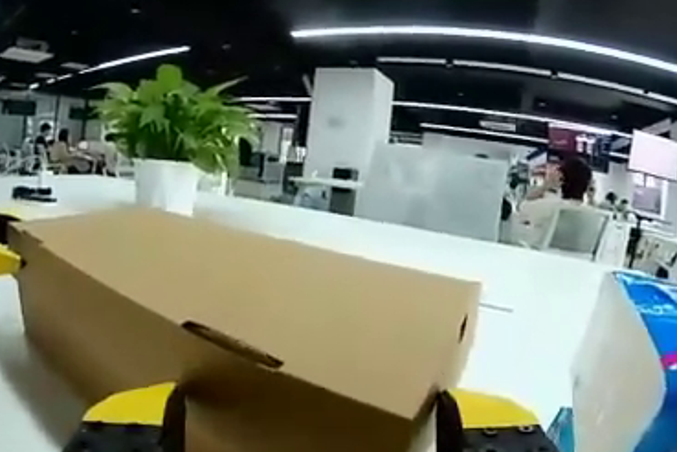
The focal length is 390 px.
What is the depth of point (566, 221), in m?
1.98
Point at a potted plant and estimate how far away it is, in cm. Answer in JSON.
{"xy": [175, 127], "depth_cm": 74.8}
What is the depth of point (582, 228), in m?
1.93
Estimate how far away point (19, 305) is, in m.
0.29
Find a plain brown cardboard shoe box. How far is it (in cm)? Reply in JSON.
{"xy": [309, 353], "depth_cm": 11.0}
